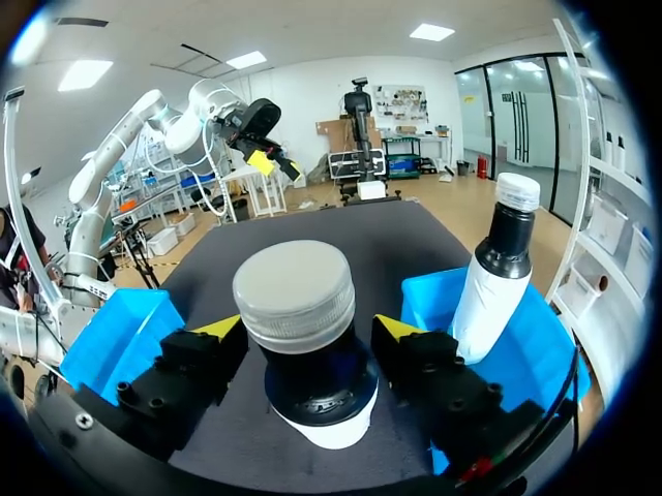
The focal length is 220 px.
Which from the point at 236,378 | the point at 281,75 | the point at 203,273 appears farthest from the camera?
the point at 281,75

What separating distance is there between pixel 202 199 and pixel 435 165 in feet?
13.472

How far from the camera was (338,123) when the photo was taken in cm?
352.0

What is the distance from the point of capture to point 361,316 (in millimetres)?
288

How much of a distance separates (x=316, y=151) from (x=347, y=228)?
12.615 feet

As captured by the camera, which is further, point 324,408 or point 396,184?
point 396,184

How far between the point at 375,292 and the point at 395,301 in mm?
35

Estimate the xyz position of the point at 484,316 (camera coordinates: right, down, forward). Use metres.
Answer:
(0.149, 0.067, 0.146)

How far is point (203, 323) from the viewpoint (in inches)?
11.95

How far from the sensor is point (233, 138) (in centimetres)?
31.6

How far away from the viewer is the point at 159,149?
3437 mm

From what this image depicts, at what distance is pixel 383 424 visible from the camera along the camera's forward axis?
0.150 metres

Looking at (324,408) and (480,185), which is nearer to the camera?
(324,408)

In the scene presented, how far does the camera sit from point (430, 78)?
310.3cm

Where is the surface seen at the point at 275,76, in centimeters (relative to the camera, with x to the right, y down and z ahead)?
(-81.3, -315.4, 325.5)

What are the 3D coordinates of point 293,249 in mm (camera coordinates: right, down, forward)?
(-8, 3, 74)

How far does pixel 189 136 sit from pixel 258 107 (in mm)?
198

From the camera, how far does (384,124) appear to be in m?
3.717

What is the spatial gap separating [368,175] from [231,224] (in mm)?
2095

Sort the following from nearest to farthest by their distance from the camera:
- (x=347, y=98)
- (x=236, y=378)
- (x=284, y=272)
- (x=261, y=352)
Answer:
(x=284, y=272) < (x=236, y=378) < (x=261, y=352) < (x=347, y=98)

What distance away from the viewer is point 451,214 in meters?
2.162

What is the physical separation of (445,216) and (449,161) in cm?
248.8

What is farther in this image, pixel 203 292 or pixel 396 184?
pixel 396 184
